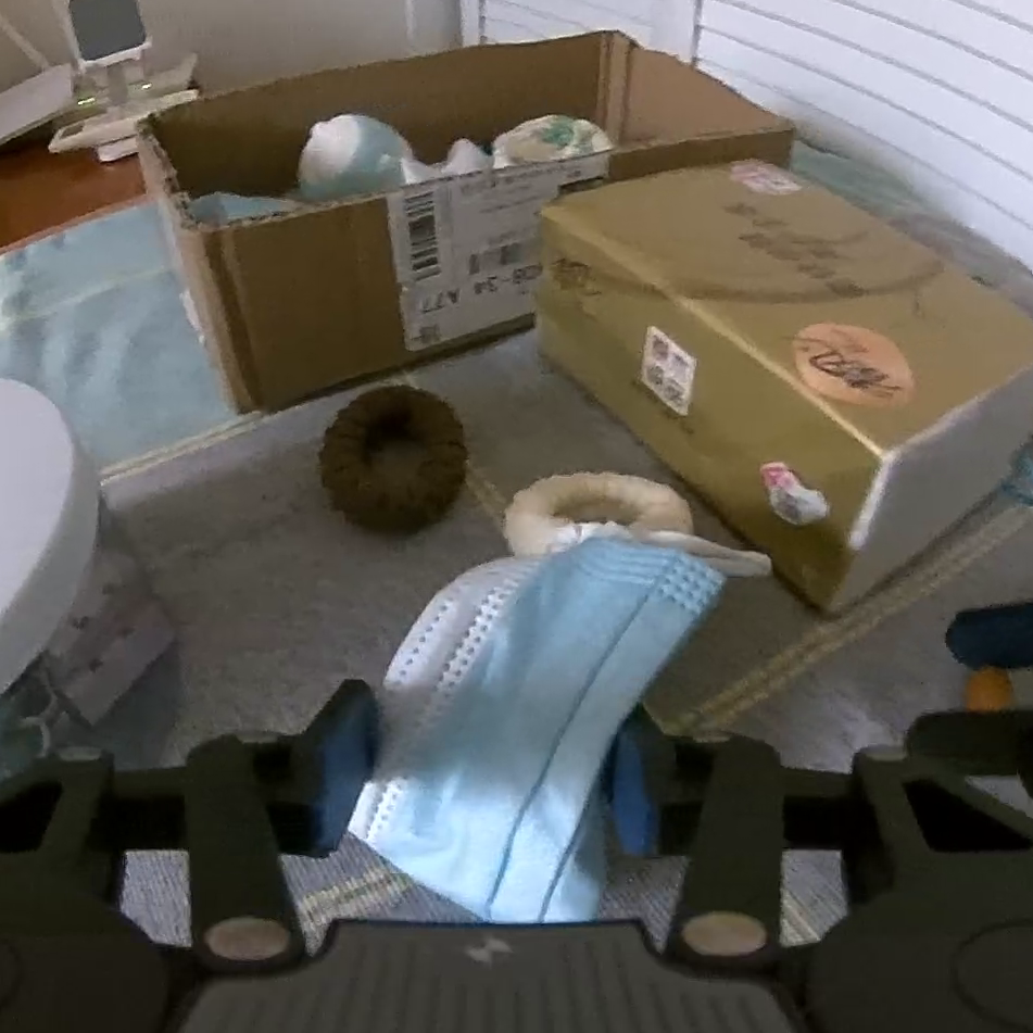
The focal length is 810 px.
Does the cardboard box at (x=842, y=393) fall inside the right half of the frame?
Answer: yes
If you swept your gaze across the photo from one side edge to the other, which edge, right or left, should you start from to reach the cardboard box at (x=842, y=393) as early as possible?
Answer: right
